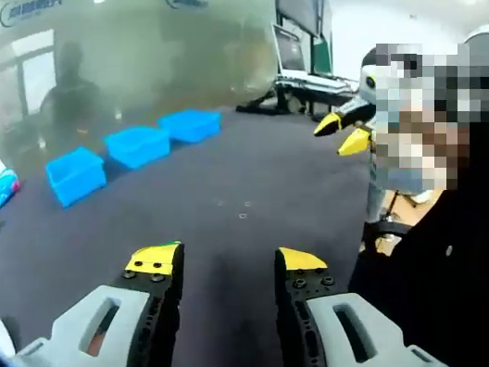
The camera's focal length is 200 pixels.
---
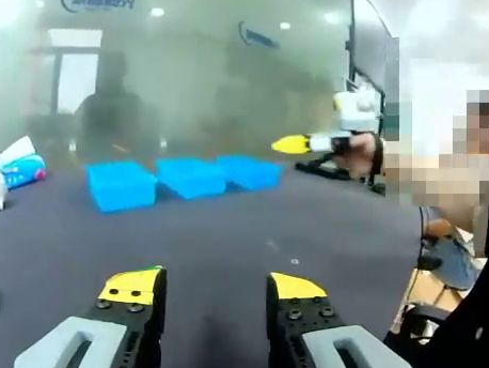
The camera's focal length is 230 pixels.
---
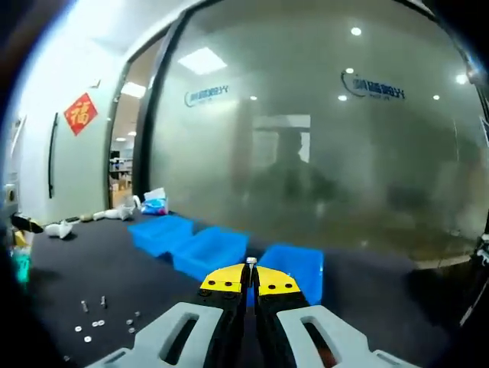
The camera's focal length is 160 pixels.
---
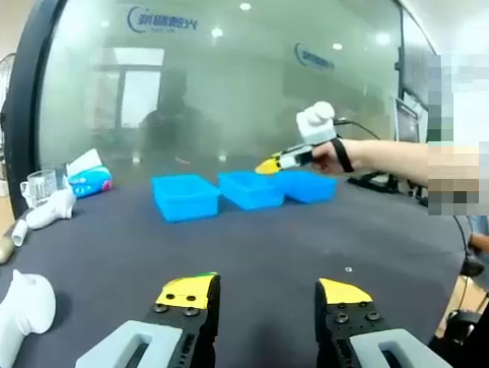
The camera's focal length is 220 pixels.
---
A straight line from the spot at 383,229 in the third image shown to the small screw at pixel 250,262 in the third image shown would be 47.7 centimetres long.
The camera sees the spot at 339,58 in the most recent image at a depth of 83.5 centimetres.
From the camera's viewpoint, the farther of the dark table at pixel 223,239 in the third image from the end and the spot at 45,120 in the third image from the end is the spot at 45,120 in the third image from the end.
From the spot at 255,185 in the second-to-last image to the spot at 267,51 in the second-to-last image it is 52.1 centimetres.
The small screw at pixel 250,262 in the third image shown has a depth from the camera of 11.6 centimetres.
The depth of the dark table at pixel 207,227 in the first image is 24.0 centimetres.
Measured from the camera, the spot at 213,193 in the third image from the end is 50.3 centimetres away.
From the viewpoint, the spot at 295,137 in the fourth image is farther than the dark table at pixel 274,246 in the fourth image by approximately 51.8 centimetres.
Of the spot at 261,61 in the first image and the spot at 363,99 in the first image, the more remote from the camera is the spot at 261,61 in the first image.
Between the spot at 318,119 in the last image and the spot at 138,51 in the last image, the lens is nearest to the spot at 318,119 in the last image.
